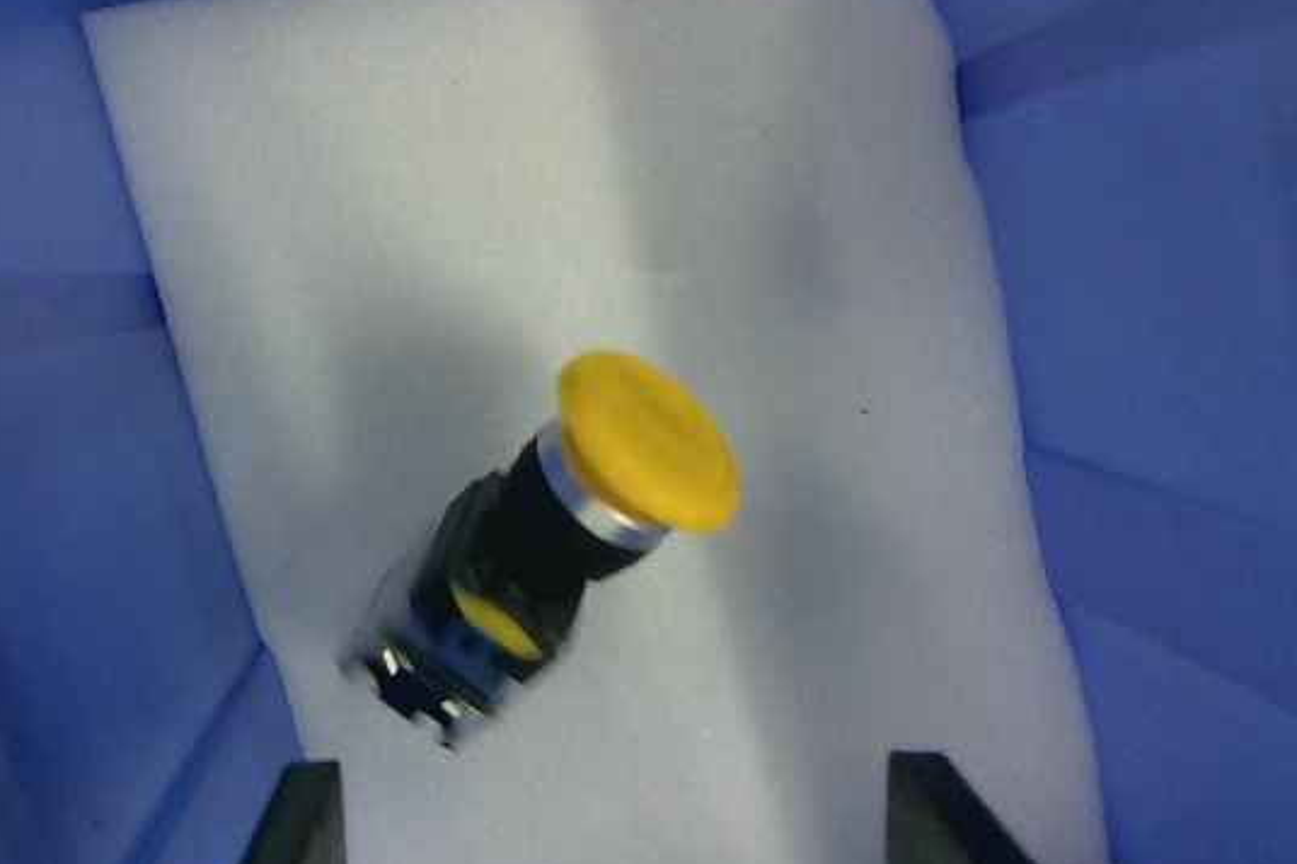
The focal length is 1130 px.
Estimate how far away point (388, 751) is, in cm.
24.7
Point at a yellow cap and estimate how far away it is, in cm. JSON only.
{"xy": [644, 441], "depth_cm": 18.9}
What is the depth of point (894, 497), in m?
0.25
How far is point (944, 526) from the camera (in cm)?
24.8
